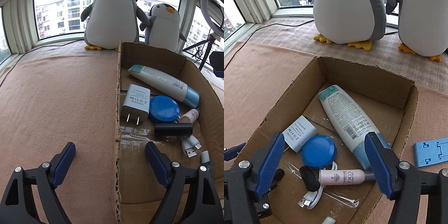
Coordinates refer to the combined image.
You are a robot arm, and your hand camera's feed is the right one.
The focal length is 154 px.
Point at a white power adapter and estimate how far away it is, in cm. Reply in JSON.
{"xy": [299, 132], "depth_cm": 21.5}
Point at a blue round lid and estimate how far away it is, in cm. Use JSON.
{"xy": [319, 151], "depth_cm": 19.5}
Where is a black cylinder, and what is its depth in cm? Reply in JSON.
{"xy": [309, 178], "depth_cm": 16.8}
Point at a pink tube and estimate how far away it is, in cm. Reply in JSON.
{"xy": [343, 176], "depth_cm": 16.1}
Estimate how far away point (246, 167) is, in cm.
6.8
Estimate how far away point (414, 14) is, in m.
0.22
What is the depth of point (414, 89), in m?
0.17
